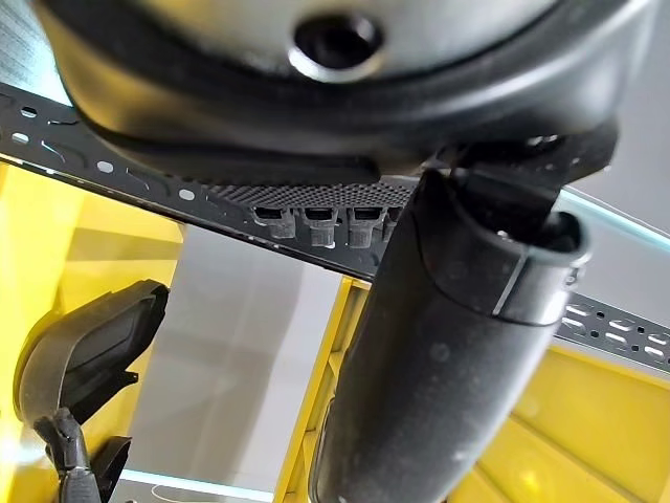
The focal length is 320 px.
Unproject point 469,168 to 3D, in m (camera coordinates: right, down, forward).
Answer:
(0.022, -0.017, 0.058)

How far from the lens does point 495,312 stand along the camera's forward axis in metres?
0.06

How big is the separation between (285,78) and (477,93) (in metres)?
0.03

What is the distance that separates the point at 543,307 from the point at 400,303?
0.03 metres

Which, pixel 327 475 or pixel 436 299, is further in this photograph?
pixel 327 475

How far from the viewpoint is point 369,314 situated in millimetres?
77

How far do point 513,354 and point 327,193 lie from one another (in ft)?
0.20

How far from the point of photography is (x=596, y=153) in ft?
0.18

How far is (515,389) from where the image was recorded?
0.07 meters

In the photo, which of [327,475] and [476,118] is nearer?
[476,118]

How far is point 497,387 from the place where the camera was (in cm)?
6.9

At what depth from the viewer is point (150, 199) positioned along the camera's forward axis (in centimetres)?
25.4

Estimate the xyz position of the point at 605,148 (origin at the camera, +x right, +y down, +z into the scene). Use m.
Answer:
(0.044, -0.020, 0.055)

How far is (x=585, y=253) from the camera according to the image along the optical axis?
57 millimetres

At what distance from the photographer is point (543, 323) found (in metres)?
0.06

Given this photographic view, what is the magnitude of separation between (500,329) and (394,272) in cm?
2.4

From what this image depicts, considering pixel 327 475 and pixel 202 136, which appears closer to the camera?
pixel 202 136

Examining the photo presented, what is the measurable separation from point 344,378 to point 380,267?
3.3cm

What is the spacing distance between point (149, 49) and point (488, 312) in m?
0.07

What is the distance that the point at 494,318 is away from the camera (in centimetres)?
6.2

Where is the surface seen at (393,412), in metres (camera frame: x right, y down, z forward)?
(0.010, 0.035, 0.076)
